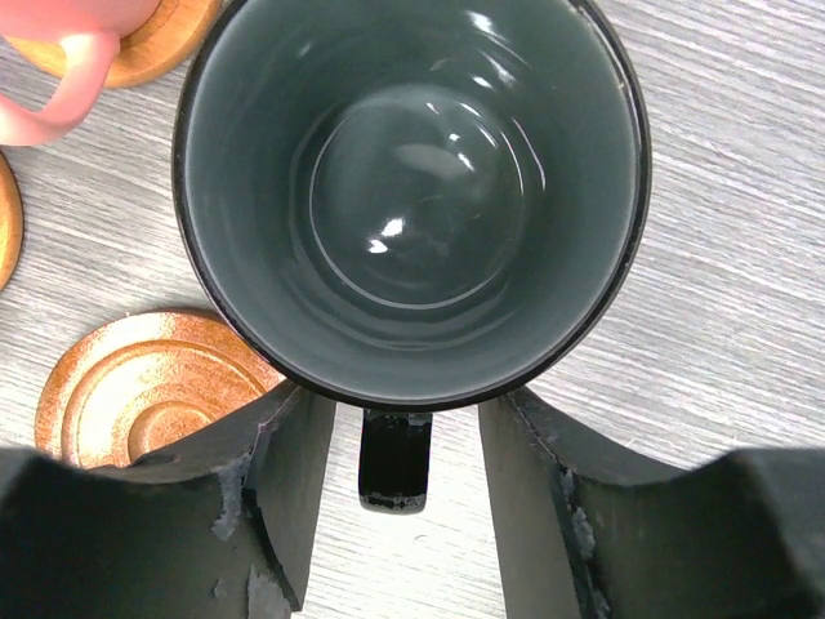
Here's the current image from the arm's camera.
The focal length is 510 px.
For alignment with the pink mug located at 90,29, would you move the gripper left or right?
Left.

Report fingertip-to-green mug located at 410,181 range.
5.4 centimetres.

